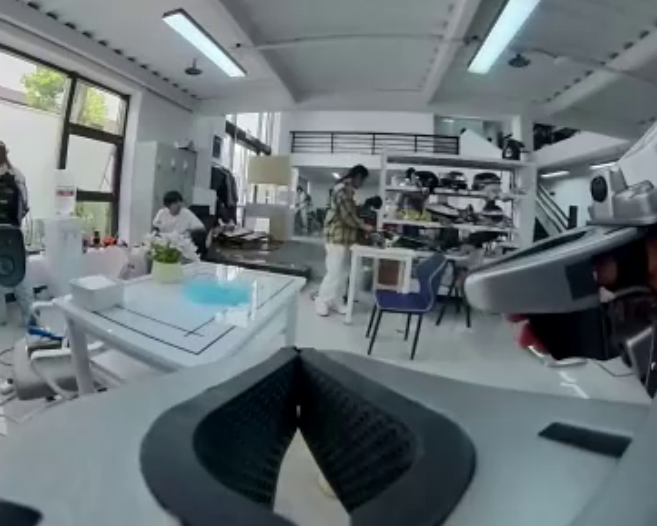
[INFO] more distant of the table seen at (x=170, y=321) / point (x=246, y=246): Point (x=246, y=246).
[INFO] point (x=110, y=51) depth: 6.6 ft.
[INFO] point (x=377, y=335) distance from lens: 8.3 ft.
